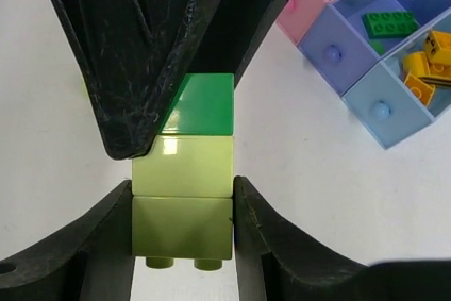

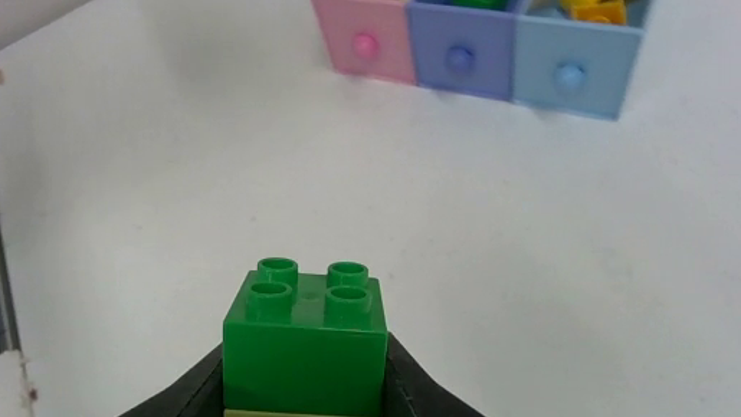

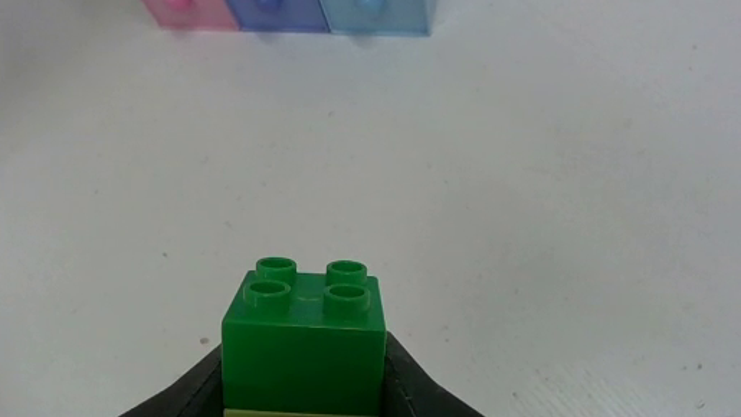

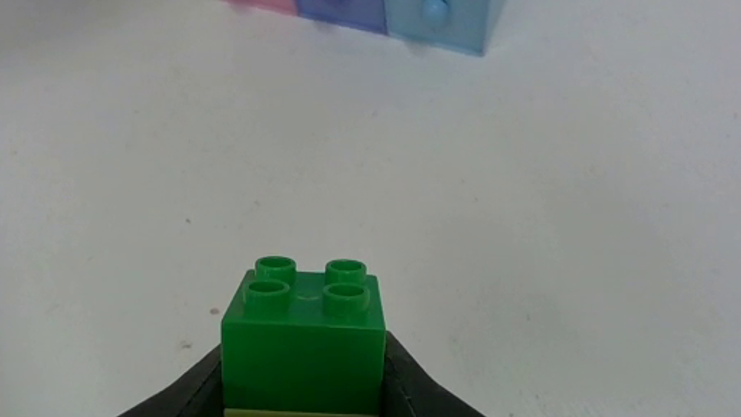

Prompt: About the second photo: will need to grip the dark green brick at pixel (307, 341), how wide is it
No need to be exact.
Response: 32 mm.

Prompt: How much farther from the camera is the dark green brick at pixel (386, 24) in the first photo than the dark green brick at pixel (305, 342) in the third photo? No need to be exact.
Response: 380 mm.

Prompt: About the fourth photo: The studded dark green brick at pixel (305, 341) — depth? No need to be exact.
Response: 109 mm.

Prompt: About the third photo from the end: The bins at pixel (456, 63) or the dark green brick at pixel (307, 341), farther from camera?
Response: The bins.

